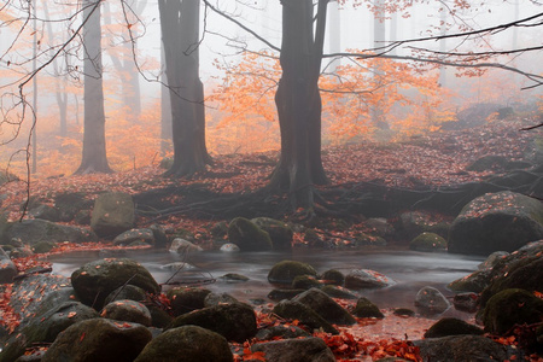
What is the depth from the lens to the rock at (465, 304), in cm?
644.5
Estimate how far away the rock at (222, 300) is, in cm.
563.7
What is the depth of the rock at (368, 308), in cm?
600.4
